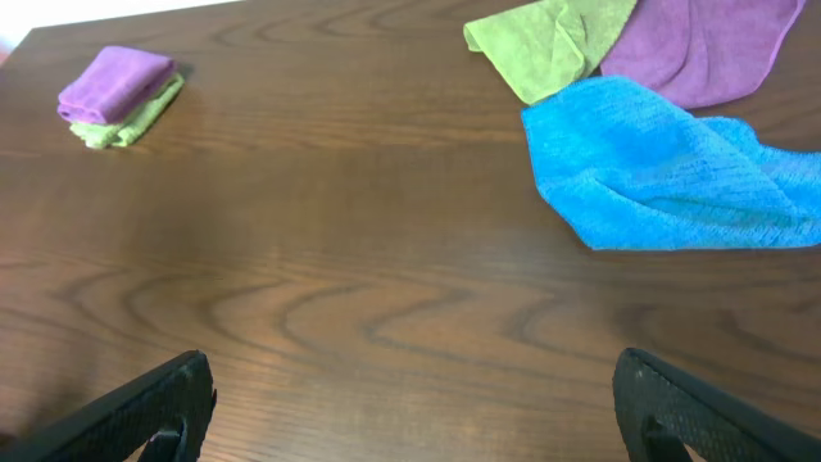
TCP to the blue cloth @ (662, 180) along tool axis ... 29 cm
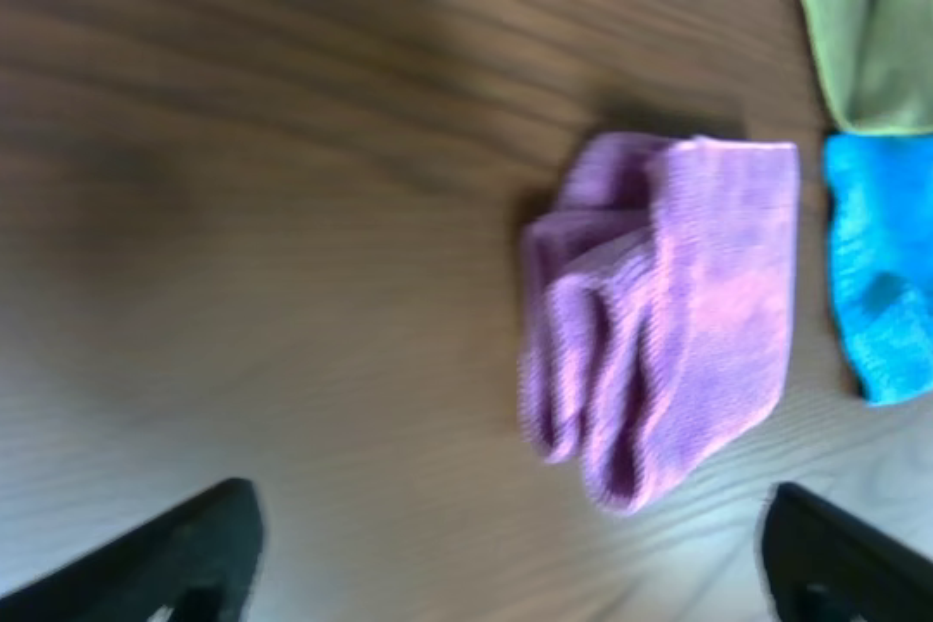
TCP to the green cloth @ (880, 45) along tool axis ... 31 cm
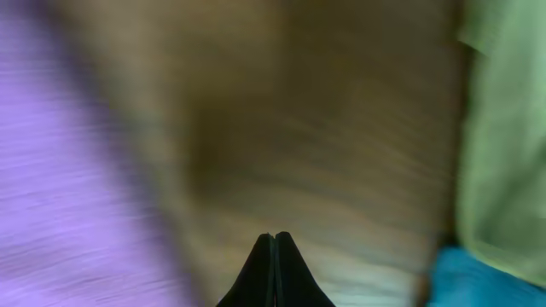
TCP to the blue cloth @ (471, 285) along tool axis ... 7 cm
